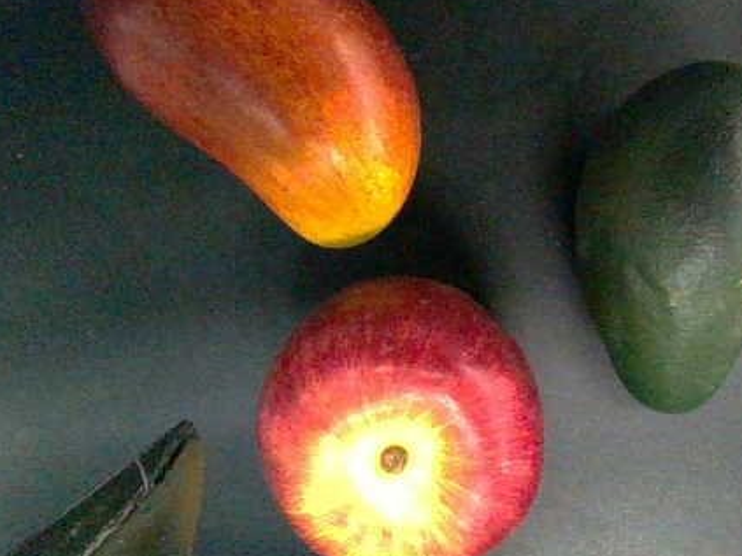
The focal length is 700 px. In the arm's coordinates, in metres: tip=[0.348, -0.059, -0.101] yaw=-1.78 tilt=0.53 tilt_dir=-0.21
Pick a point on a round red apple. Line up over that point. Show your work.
Round red apple: pixel (400, 428)
Where the gripper would land: (464, 393)
Error right in the picture ≈ -0.015 m
Error up in the picture ≈ -0.008 m
Picture right, in the arm's axes = (cos(yaw), sin(yaw)) = (cos(-1.78), sin(-1.78)) = (-0.208, -0.978)
Picture up, in the arm's axes = (-sin(yaw), cos(yaw)) = (0.978, -0.208)
Move = error right * picture right + error up * picture up = -0.015 * (-0.208, -0.978) + (-0.008) * (0.978, -0.208) = (-0.005, 0.016) m
Goal = tip + move = (0.348, -0.059) + (-0.005, 0.016) = (0.343, -0.043) m
Length of the move = sqrt((-0.005)^2 + 0.016^2) = 0.017 m
Lined up already (within 0.02 m)? 0.017 < 0.02, so yes
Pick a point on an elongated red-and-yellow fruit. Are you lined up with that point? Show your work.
Elongated red-and-yellow fruit: pixel (258, 42)
Where the gripper would land: (464, 393)
Error right in the picture ≈ -0.052 m
Error up in the picture ≈ 0.084 m
Picture right, in the arm's axes = (cos(yaw), sin(yaw)) = (cos(-1.78), sin(-1.78)) = (-0.208, -0.978)
Picture up, in the arm's axes = (-sin(yaw), cos(yaw)) = (0.978, -0.208)
Move = error right * picture right + error up * picture up = -0.052 * (-0.208, -0.978) + 0.084 * (0.978, -0.208) = (0.093, 0.033) m
Goal = tip + move = (0.348, -0.059) + (0.093, 0.033) = (0.441, -0.026) m
Length of the move = sqrt(0.093^2 + 0.033^2) = 0.099 m
Lined up (within 0.02 m)? 0.099 >= 0.02, so no
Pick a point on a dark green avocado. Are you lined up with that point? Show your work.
Dark green avocado: pixel (686, 235)
Where the gripper would land: (464, 393)
Error right in the picture ≈ 0.054 m
Error up in the picture ≈ 0.039 m
Picture right, in the arm's axes = (cos(yaw), sin(yaw)) = (cos(-1.78), sin(-1.78)) = (-0.208, -0.978)
Picture up, in the arm's axes = (-sin(yaw), cos(yaw)) = (0.978, -0.208)
Move = error right * picture right + error up * picture up = 0.054 * (-0.208, -0.978) + 0.039 * (0.978, -0.208) = (0.027, -0.061) m
Goal = tip + move = (0.348, -0.059) + (0.027, -0.061) = (0.375, -0.120) m
Length of the move = sqrt(0.027^2 + (-0.061)^2) = 0.067 m
Lined up (within 0.02 m)? 0.067 >= 0.02, so no
